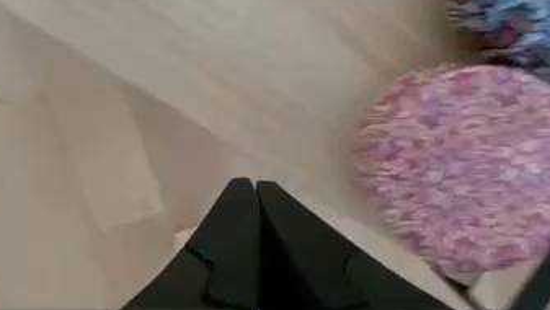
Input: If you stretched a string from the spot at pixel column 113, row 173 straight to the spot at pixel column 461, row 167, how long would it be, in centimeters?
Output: Close to 23.0 cm.
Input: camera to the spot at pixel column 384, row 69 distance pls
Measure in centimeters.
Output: 19.1 cm or so.
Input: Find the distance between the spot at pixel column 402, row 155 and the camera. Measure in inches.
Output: Roughly 6.2 in from the viewpoint.
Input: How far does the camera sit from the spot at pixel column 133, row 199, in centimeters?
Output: It's 33.4 cm away.
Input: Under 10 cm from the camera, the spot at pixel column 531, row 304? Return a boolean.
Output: false
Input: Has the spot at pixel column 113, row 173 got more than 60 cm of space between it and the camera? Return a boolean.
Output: false
